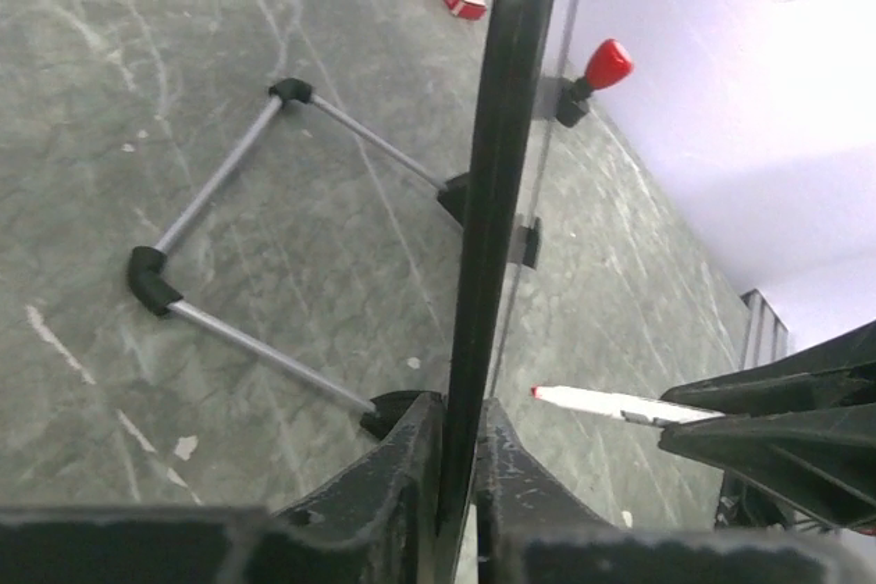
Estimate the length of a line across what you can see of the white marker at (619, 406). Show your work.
Real size ≈ 6.2 cm
Opposite edges: (531, 390), (694, 421)
Size in pixels = √((694 − 531)² + (421 − 390)²) = 166 px
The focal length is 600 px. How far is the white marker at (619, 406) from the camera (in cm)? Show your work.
Depth = focal length × real size ÷ size in pixels = 600 × 6.2 ÷ 166 = 22.4 cm
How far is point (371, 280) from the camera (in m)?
0.29
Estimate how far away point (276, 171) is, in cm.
27.8
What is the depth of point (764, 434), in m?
0.21
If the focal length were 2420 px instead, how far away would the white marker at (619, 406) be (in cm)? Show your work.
Depth = focal length × real size ÷ size in pixels = 2420 × 6.2 ÷ 166 = 90.4 cm
